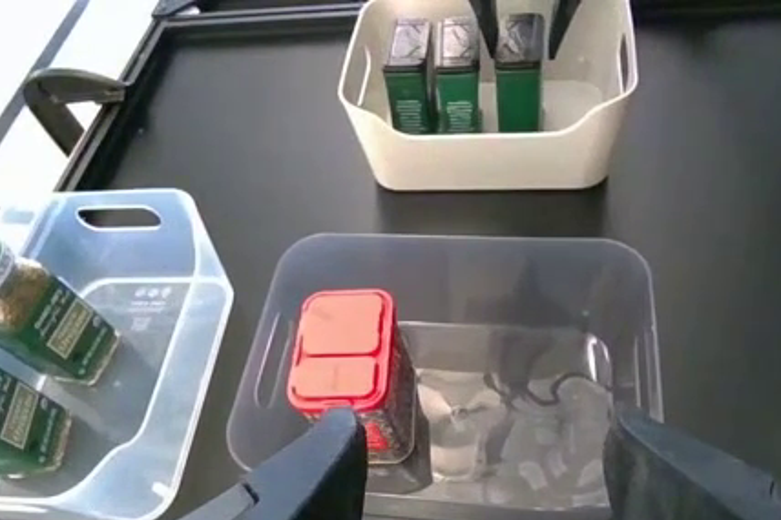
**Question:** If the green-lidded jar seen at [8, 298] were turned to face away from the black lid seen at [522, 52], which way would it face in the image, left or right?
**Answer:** left

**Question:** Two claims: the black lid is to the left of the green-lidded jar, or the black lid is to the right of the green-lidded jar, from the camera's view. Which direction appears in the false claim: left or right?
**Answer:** left

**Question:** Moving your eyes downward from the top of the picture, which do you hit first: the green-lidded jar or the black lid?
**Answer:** the black lid

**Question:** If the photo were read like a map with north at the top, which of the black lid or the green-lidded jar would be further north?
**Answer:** the black lid

